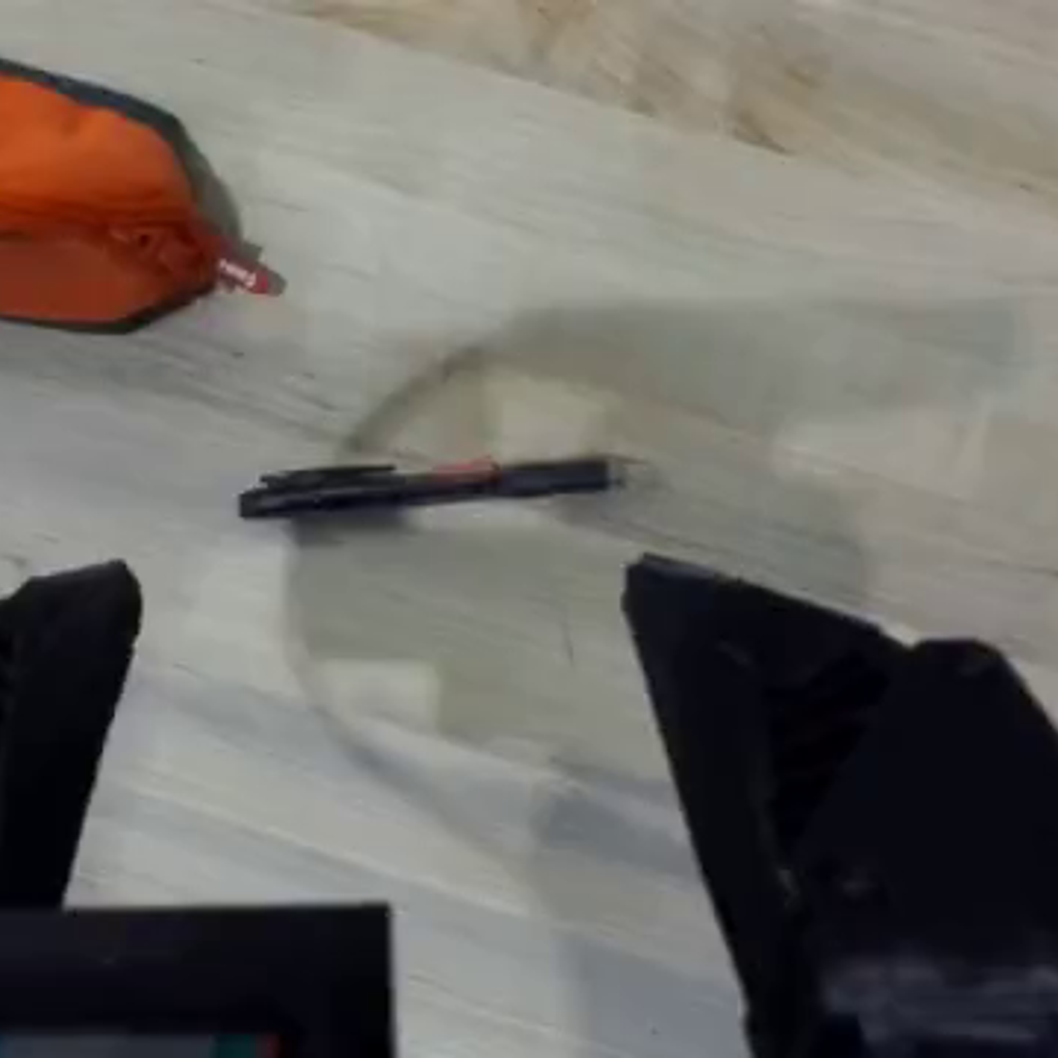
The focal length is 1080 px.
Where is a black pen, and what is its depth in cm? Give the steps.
Location: (324, 489)
Edge pixels: (241, 497), (621, 467)
Size in the image = √((621 - 241)² + (497 - 467)²) = 381 px
Physical size ≈ 13.2 cm
Distance from the camera = focal length × physical size / size in the image = 1080 × 13.2 / 381 = 37.4 cm
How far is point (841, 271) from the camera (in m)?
0.354
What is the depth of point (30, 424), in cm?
38.8
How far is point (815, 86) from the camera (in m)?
0.348
